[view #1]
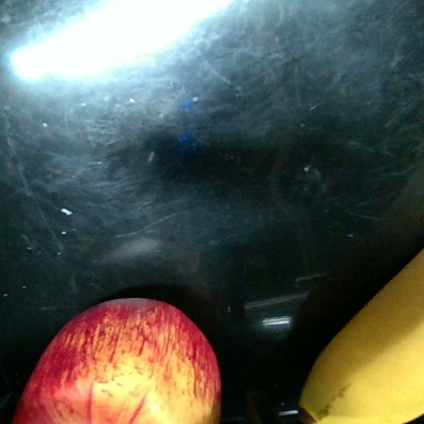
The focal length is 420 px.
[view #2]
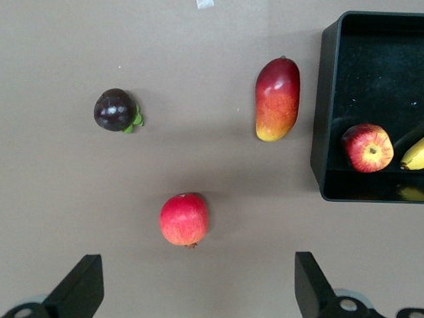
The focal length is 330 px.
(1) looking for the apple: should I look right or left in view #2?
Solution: right
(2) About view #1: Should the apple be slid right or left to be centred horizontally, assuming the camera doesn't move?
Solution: right
